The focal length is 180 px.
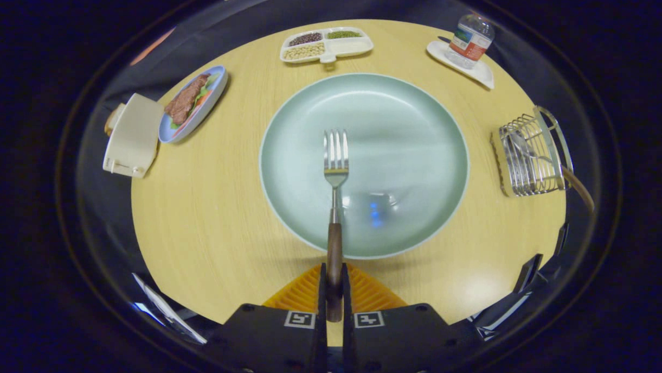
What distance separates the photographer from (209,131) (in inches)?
8.20

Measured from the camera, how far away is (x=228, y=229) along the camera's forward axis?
6.97 inches

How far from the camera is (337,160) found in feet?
0.543

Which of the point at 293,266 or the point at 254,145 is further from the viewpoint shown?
the point at 254,145

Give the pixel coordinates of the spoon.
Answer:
(578, 188)

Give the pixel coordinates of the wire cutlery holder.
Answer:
(531, 156)

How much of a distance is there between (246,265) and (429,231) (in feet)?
0.652

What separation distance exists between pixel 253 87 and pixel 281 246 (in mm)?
263

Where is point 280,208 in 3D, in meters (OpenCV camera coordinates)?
(-0.046, 0.023, 0.152)

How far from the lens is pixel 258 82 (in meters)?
0.213

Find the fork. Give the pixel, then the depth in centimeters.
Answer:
(334, 207), 15.0 centimeters

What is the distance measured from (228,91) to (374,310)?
1.219 feet

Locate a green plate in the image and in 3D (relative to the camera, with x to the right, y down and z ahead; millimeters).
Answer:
[411,125], at (85, -75, 161)

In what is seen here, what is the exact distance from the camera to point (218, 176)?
0.190 meters

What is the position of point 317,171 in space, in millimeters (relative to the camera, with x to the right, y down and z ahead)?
(-13, -17, 167)

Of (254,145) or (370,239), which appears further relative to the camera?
(254,145)

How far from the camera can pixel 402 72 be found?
18.3cm

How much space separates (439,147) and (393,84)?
0.095 m

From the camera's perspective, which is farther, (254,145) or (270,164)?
(254,145)

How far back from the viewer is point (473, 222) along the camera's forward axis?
0.459ft

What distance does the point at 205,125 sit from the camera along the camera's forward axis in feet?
0.700
